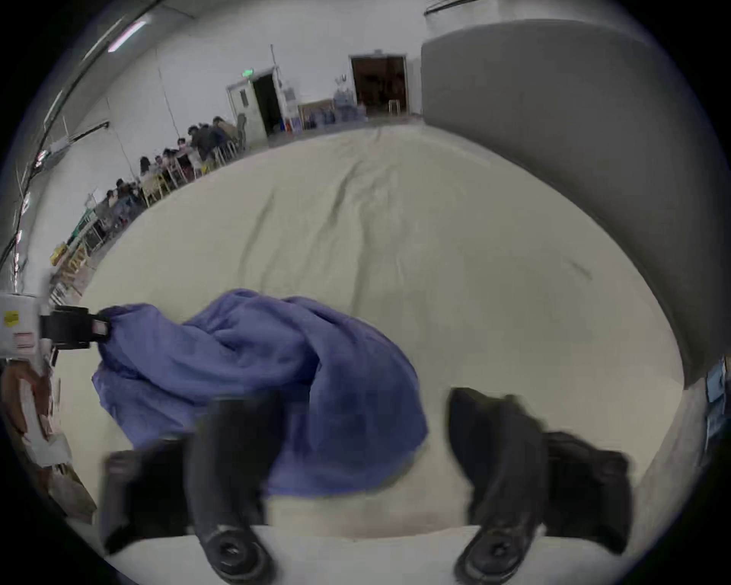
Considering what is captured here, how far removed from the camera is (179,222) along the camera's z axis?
481mm

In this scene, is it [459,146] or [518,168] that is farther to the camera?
[459,146]

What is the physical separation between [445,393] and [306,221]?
32.0cm

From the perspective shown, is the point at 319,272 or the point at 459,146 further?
the point at 459,146

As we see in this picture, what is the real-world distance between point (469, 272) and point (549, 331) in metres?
0.117

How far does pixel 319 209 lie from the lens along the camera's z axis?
1.190 ft

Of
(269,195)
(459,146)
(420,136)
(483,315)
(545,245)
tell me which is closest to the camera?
(483,315)

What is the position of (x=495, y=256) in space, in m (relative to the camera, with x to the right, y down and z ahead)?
(0.169, -0.047, 0.247)

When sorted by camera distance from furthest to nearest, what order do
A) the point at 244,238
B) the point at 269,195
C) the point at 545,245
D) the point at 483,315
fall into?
the point at 269,195
the point at 244,238
the point at 545,245
the point at 483,315

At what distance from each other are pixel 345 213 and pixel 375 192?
8.6 centimetres

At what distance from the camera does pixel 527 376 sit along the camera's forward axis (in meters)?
0.152

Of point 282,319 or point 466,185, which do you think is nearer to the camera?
point 282,319

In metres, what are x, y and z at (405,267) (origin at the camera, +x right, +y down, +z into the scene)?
(0.048, -0.030, 0.251)

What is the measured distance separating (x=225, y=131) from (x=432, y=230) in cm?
559.5

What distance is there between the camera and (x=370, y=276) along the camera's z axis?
247 millimetres

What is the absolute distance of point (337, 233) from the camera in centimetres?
30.8

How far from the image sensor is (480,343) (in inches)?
7.08

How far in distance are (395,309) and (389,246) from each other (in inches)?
3.92

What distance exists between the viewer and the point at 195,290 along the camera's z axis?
10.61 inches

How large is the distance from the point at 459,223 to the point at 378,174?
9.59 inches

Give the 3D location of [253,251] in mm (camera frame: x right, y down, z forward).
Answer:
(-176, -65, 308)

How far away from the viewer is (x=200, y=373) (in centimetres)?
18.9

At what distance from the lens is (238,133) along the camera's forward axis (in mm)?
3580
